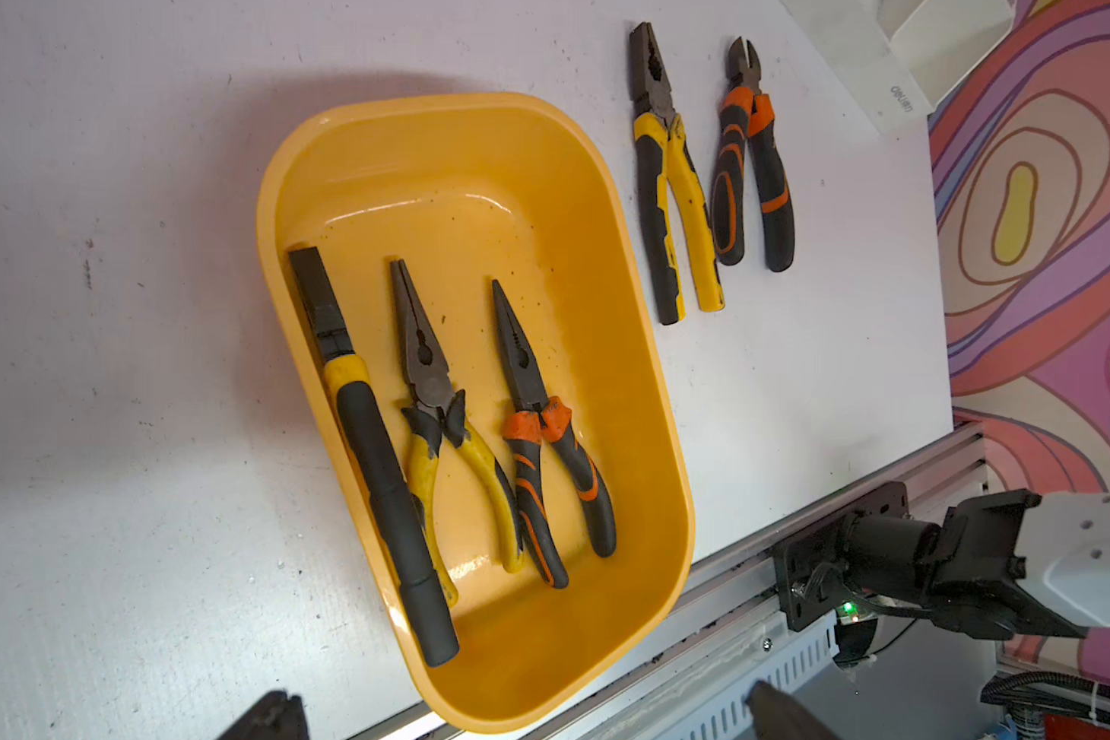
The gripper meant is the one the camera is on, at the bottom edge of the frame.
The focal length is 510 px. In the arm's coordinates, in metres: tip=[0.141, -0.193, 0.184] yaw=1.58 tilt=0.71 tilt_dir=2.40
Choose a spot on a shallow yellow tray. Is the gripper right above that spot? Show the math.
Shallow yellow tray: pixel (466, 185)
Going straight down, the gripper lands at: (372, 586)
Error right in the image ≈ 0.062 m
Error up in the image ≈ 0.177 m
Image right, in the arm's axes = (cos(yaw), sin(yaw)) = (cos(1.58), sin(1.58)) = (-0.009, 1.000)
Image up, in the arm's axes = (-sin(yaw), cos(yaw)) = (-1.000, -0.009)
Move = error right × image right + error up × image up = 0.062 × (-0.009, 1.000) + 0.177 × (-1.000, -0.009) = (-0.178, 0.060) m
Goal = tip + move = (0.141, -0.193) + (-0.178, 0.060) = (-0.037, -0.133) m
Distance to move = √((-0.178)² + 0.060²) = 0.188 m
Lined up (within 0.02 m)? 0.188 ≥ 0.02, so no
